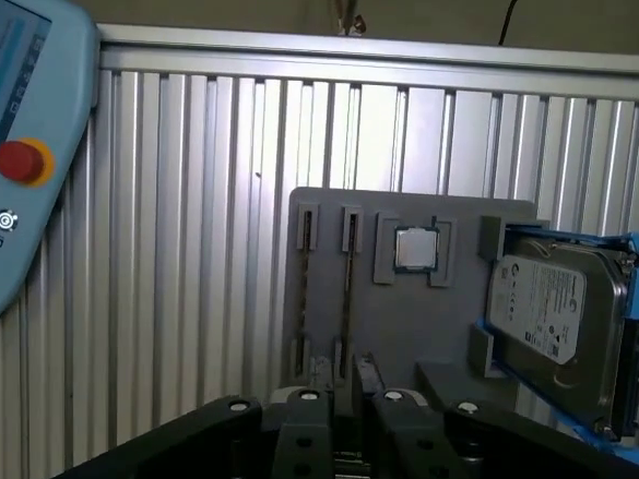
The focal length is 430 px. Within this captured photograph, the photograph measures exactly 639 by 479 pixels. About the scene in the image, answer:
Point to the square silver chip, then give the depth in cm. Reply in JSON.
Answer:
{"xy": [416, 248], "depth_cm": 35.1}

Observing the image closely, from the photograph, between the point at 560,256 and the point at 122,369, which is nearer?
the point at 560,256

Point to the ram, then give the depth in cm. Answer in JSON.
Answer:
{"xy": [347, 296], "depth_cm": 36.2}

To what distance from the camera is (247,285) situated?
0.372 meters

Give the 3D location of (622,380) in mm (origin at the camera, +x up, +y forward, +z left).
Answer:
(-73, 223, -157)

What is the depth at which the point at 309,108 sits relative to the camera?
35.9 cm

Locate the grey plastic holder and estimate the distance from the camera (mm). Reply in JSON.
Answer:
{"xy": [398, 334], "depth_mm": 368}

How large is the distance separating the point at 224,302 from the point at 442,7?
2.747 feet

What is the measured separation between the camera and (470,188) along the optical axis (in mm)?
366

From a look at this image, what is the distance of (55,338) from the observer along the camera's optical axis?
37.1 centimetres

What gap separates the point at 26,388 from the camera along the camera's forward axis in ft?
1.241

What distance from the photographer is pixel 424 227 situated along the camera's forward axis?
351 mm

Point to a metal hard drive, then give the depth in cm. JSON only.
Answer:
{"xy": [554, 309], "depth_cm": 27.1}

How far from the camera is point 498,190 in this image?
36.7 cm

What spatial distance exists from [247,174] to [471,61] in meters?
0.206

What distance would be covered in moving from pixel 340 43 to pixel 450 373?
0.930 feet

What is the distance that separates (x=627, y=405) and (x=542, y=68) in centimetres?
26.6

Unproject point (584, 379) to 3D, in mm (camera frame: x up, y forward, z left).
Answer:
(-78, 240, -148)

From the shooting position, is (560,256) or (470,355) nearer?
(560,256)

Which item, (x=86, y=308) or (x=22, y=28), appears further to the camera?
(x=86, y=308)

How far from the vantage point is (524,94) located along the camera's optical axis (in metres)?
0.363
